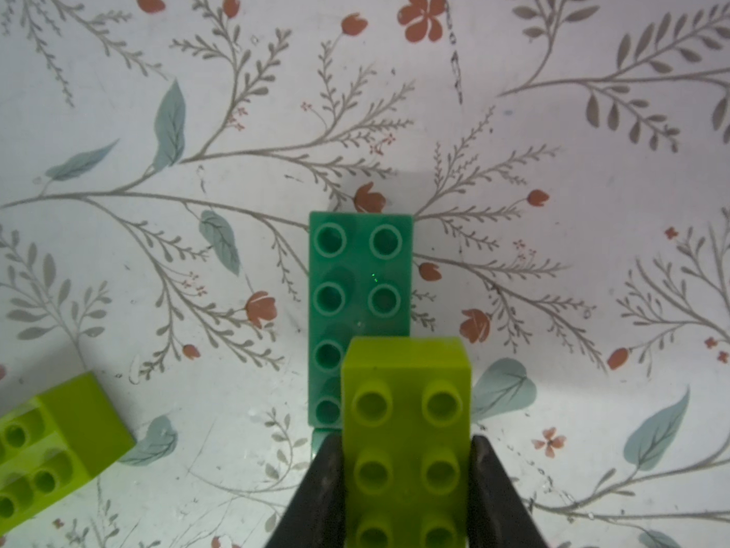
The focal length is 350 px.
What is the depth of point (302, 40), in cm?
11.9
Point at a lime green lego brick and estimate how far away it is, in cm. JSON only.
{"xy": [405, 440], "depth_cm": 8.3}
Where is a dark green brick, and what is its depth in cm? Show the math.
Position in the image: (360, 290)
Edges: (309, 322), (410, 322)
Span in the image = 410 - 309 = 101 px
True span ≈ 3.0 cm
Depth = focal length * true span / span in the image = 350 * 3.0 / 101 = 10.4 cm
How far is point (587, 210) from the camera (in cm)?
12.1
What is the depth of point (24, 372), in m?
0.13
